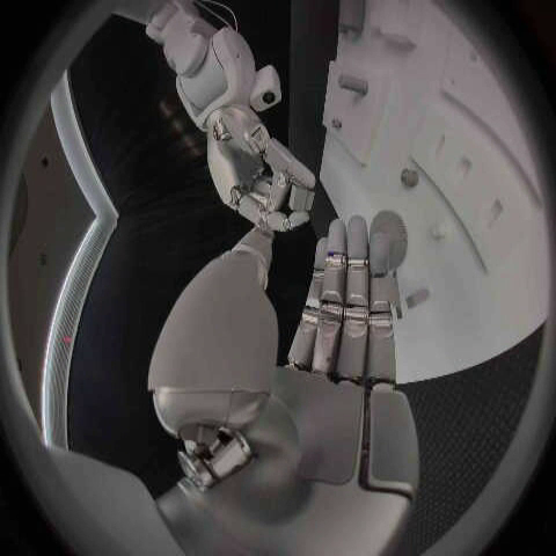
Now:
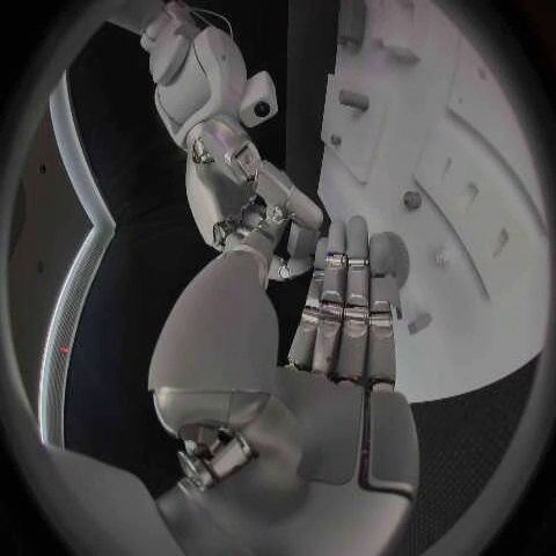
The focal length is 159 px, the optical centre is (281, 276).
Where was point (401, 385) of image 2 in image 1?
[400, 362]
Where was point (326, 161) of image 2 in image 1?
[327, 144]
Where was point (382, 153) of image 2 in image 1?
[381, 135]
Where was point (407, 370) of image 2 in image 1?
[406, 346]
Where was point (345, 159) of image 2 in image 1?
[345, 141]
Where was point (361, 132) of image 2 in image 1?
[361, 115]
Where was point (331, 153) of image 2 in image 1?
[333, 136]
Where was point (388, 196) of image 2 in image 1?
[387, 175]
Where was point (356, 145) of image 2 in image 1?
[355, 127]
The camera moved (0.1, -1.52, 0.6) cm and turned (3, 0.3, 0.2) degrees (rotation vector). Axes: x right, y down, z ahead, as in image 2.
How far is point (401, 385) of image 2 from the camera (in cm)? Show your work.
Match in image 1: (400, 362)
Lens distortion: too large to triangulate
Estimated depth ≈ 15.7 cm
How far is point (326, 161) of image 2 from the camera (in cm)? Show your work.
Match in image 1: (327, 144)
Lens distortion: too large to triangulate
Estimated depth ≈ 28.1 cm
